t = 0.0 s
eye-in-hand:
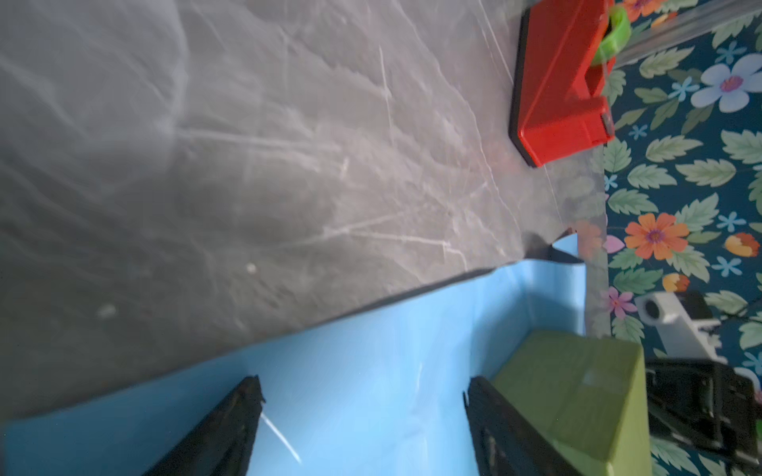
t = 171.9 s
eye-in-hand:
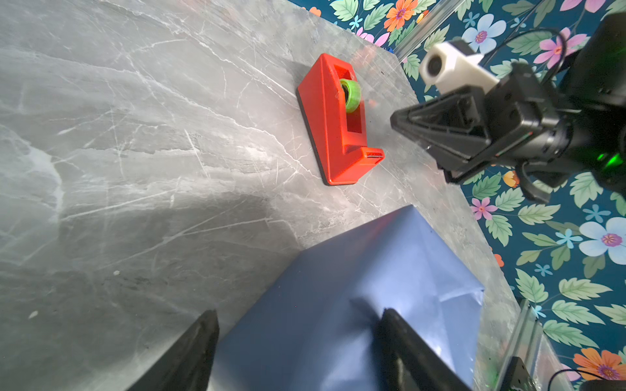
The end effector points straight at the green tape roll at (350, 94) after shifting 6.7 cm right and 7.3 cm up.
